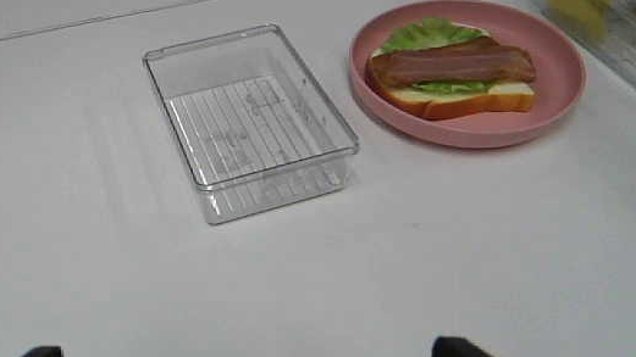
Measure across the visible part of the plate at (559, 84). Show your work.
True size ≈ 20.4 cm
Edge pixels: (349, 66), (584, 81)
Size in the image = sqrt((584 - 349)^2 + (81 - 66)^2) = 235 px
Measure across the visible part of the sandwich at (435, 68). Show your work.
True size ≈ 15.0 cm
Edge pixels: (366, 68), (534, 68)
Size in the image = 534 - 366 = 168 px
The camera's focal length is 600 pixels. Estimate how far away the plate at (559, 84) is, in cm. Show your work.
Distance from the camera = focal length * true size / size in the image = 600 * 20.4 / 235 = 52.1 cm
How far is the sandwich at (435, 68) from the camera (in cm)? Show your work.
Distance from the camera = focal length * true size / size in the image = 600 * 15.0 / 168 = 53.6 cm
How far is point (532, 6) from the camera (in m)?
0.673
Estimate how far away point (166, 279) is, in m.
0.442
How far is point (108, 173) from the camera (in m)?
0.519
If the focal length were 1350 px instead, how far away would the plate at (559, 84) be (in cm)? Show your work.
Distance from the camera = focal length * true size / size in the image = 1350 * 20.4 / 235 = 117.2 cm
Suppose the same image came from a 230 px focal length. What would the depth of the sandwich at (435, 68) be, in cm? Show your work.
Distance from the camera = focal length * true size / size in the image = 230 * 15.0 / 168 = 20.5 cm
